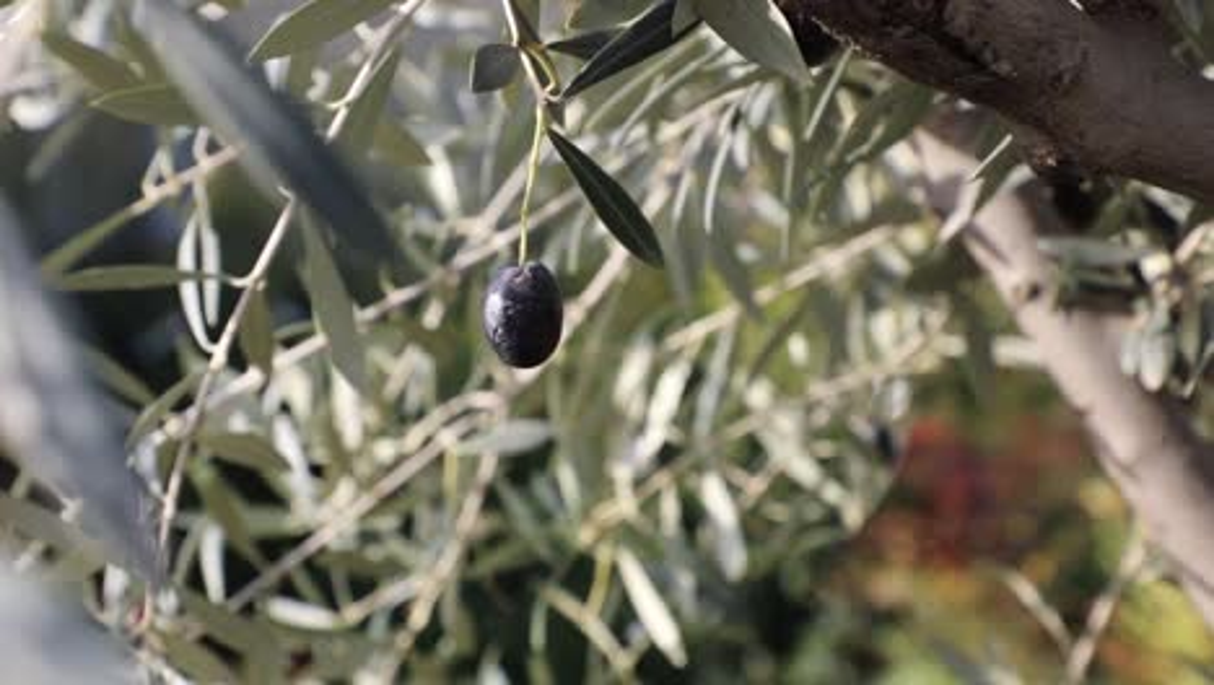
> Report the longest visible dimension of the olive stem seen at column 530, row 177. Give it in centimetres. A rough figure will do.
~3 cm
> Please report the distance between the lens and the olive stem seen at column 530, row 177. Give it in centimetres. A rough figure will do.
~60 cm
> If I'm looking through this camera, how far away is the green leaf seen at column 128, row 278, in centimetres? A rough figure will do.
~76 cm
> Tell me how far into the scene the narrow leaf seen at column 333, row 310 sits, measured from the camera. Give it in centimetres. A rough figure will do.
~71 cm
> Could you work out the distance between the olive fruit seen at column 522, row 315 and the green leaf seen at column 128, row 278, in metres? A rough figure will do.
~0.16 m
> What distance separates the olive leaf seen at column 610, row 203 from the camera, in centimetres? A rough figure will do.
~63 cm
